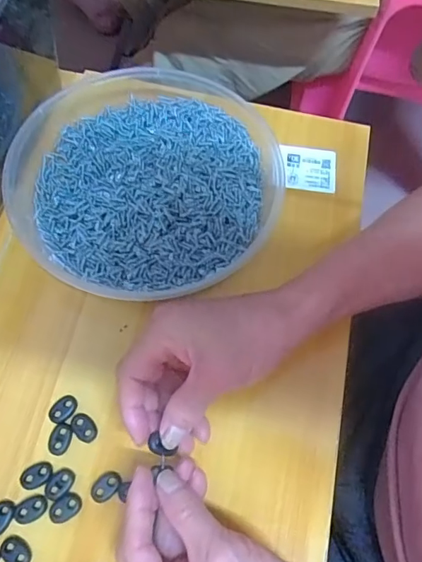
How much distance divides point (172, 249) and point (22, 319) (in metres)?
0.13

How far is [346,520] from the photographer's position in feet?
1.26

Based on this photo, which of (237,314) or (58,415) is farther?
(58,415)

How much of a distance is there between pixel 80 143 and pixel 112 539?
1.069ft

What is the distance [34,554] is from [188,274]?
0.22 m

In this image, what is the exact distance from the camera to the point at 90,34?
47.94 inches

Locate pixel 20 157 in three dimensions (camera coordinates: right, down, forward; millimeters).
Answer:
(-156, -101, 392)

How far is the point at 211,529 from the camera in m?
0.27

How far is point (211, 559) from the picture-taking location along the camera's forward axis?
0.843 ft

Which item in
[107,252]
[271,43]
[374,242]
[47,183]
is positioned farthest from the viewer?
[271,43]

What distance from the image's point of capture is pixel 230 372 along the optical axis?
28.8 centimetres

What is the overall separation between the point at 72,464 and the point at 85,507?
3.0 cm

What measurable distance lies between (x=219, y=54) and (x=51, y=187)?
433 mm

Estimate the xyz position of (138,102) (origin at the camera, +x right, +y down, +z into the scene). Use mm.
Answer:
(-69, -170, 456)

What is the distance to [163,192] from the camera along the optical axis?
15.71 inches

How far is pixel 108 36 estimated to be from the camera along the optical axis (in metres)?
1.22

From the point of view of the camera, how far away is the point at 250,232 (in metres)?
0.40

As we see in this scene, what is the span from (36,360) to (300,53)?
596 millimetres

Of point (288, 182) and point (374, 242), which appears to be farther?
point (288, 182)

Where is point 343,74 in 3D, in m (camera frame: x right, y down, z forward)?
(0.206, -0.320, 0.737)

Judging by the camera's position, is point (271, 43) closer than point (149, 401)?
No

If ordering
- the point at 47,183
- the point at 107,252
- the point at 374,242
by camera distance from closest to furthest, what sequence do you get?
1. the point at 374,242
2. the point at 107,252
3. the point at 47,183

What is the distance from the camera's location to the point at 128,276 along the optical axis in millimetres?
378
